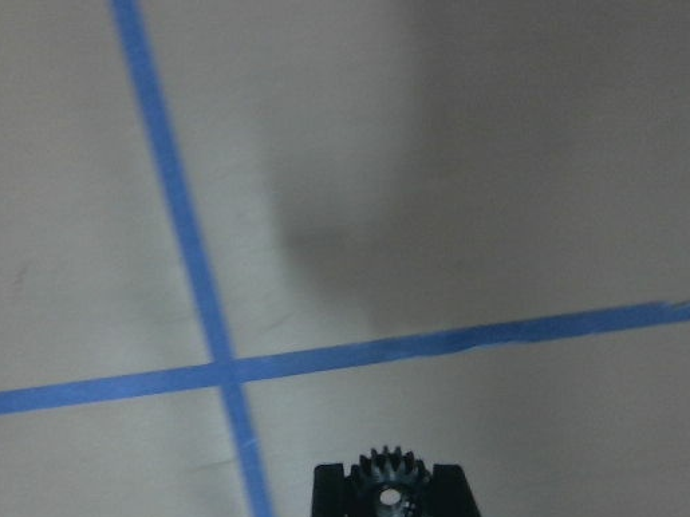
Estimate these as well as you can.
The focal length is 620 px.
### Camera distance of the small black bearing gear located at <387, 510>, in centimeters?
14.0 centimeters

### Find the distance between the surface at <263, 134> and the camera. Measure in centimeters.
23.2 centimeters

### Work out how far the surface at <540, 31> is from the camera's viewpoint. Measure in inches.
8.9 inches

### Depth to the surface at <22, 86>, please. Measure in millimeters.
227 millimeters

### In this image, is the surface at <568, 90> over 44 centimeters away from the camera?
No

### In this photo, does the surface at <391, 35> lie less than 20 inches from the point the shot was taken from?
Yes

